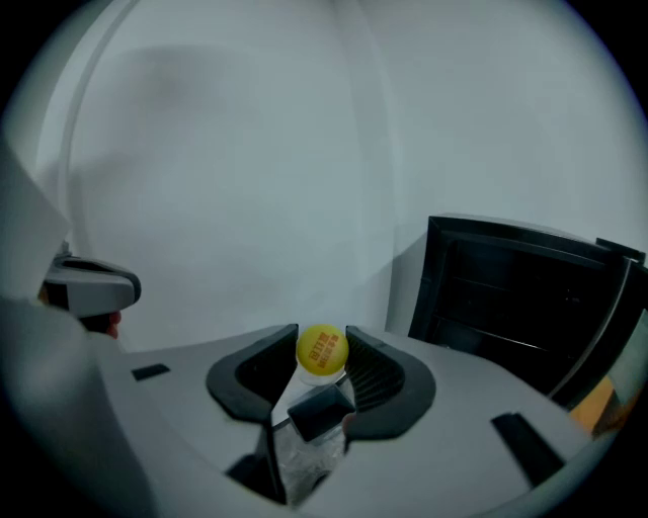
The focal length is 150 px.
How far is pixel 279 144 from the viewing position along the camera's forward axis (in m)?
0.372

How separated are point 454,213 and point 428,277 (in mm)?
363

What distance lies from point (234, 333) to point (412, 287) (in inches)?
27.21

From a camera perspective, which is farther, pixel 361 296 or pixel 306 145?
pixel 361 296

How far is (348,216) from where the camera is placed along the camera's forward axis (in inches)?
23.53

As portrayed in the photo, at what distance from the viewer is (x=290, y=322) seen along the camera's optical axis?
0.507 meters

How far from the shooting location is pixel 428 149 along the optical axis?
413 millimetres

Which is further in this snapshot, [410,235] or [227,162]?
[410,235]

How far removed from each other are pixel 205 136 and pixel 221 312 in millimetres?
441

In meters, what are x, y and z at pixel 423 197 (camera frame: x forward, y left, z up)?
(0.483, -0.369, 0.202)

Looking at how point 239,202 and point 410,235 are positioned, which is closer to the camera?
point 239,202

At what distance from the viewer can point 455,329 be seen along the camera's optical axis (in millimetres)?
211

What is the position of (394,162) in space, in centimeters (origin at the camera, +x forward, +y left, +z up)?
(49.4, -26.8, 34.0)

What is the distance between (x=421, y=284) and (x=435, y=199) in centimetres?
38.7

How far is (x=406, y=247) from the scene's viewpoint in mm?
584

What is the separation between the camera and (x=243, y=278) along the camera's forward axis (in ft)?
1.261

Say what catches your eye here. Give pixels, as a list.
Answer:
- yellow-capped bottle [322, 353]

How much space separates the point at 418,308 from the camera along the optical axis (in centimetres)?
26.3
